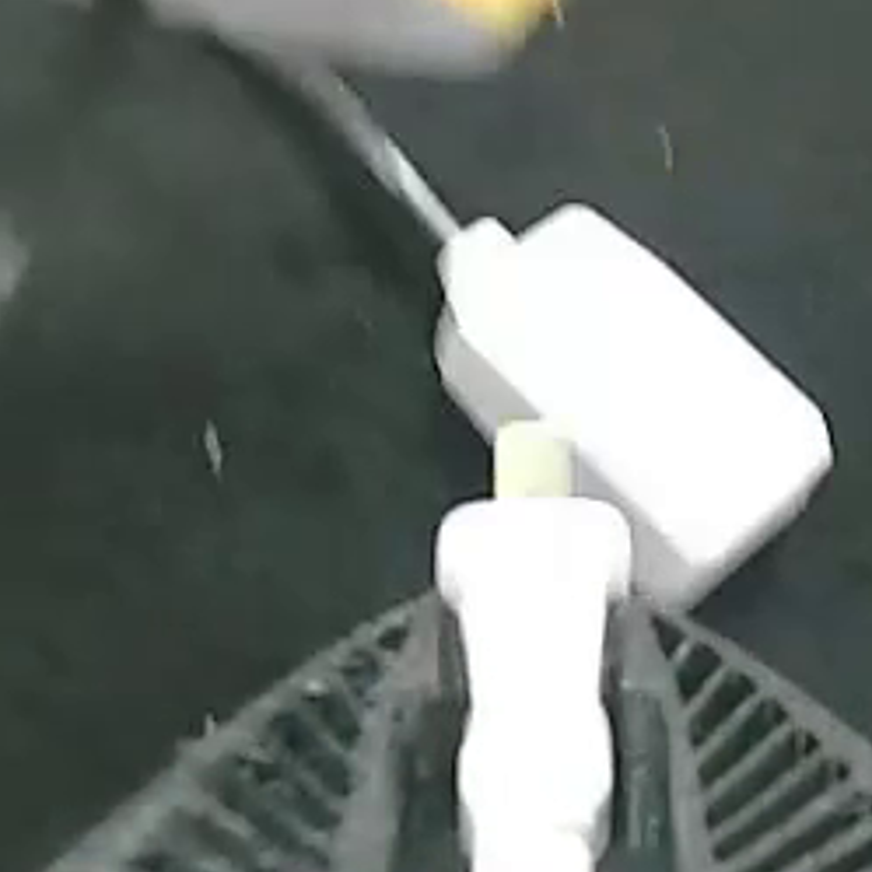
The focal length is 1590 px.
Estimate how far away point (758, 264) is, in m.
0.236
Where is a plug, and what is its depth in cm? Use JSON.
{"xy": [530, 726], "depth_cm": 11.7}
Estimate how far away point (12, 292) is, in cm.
20.7
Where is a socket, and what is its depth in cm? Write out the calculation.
Pixel: (649, 397)
Opposite edges: (462, 229), (768, 541)
Apparent size = sqrt((768 - 462)^2 + (541 - 229)^2) = 437 px
Physical size ≈ 5.8 cm
Distance = focal length * physical size / apparent size = 1590 * 5.8 / 437 = 21.1 cm
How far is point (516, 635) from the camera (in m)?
0.122
